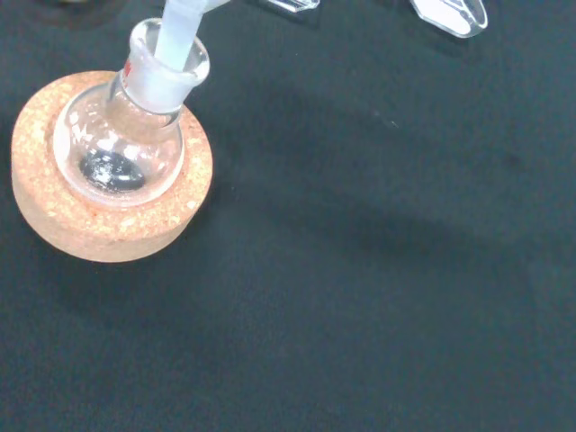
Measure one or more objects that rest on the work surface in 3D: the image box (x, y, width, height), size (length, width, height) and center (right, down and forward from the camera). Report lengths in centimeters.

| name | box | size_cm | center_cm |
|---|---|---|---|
| clear glass object | [52, 19, 158, 189] | [4.7, 3.7, 9.0] | [-6.3, -2.7, 21.0] |

